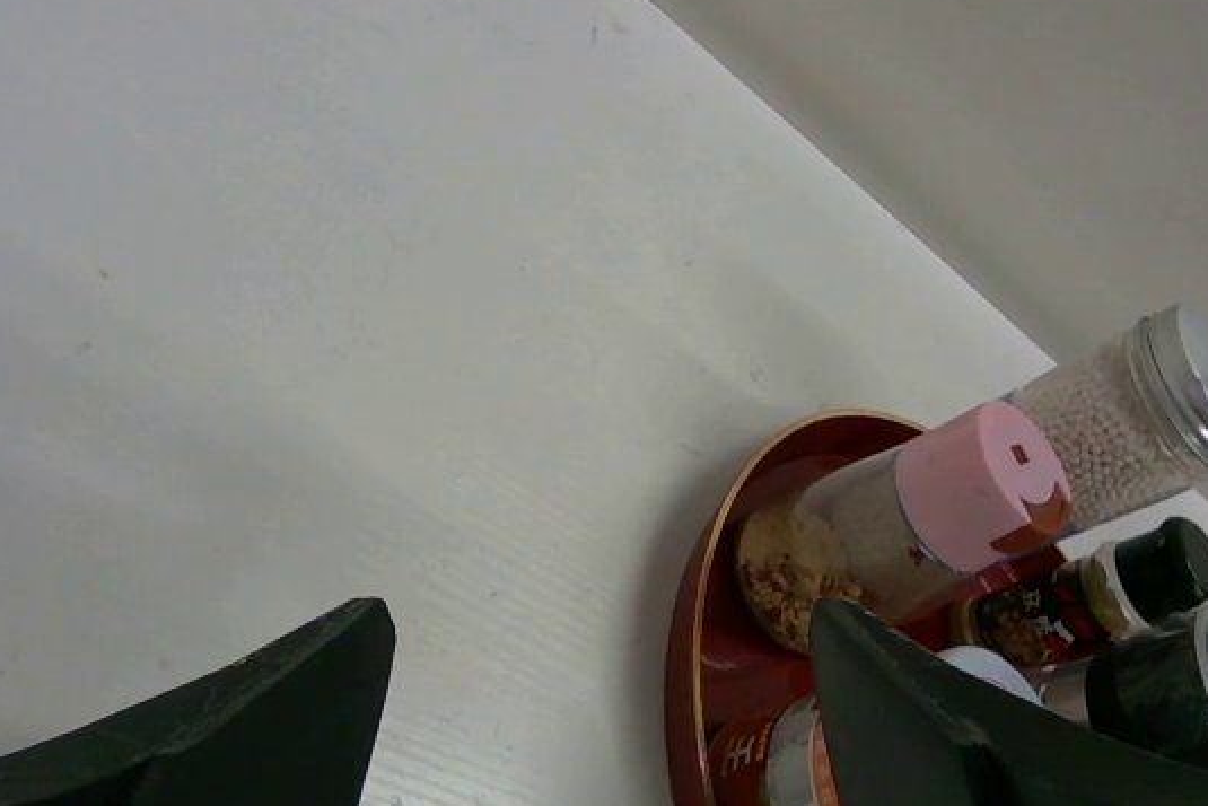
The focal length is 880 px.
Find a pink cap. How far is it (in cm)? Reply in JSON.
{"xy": [985, 495], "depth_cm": 26.2}
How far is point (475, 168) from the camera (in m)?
0.34
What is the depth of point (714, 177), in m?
0.45
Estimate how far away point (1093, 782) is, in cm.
7.0
